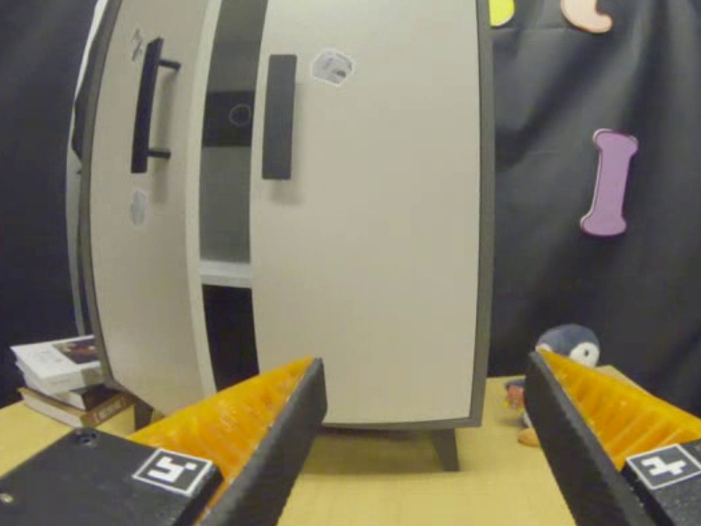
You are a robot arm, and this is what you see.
Input: Depth estimate for the point at <637, 226>, please. No need to be exact.
Output: 93 cm.
Input: Give me the range from the camera to the point at <517, 220>. No need to be exact.
Output: 101 cm.
Input: Next, the distance between the point at <478, 193> and the point at <296, 212>. No need to be exact.
Output: 21 cm.
Input: What depth would a depth sensor at the camera report for the point at <478, 193>? No need to be exact.
Output: 46 cm.
